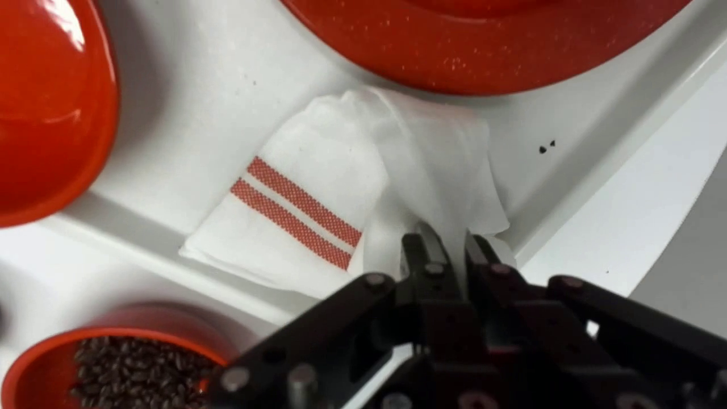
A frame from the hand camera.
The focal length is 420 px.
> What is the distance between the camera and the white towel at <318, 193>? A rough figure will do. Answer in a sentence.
The scene depth at the white towel at <318, 193> is 24 cm.
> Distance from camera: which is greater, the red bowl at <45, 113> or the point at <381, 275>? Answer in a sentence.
Of the red bowl at <45, 113> and the point at <381, 275>, the one farther from the camera is the red bowl at <45, 113>.
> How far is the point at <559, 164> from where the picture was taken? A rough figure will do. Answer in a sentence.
From where the picture was taken, the point at <559, 164> is about 26 cm away.
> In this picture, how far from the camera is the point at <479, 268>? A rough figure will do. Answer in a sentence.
The point at <479, 268> is at a depth of 13 cm.
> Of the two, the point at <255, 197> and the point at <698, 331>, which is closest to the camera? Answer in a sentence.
Checking the point at <255, 197> against the point at <698, 331>, the one with less depth is the point at <698, 331>.
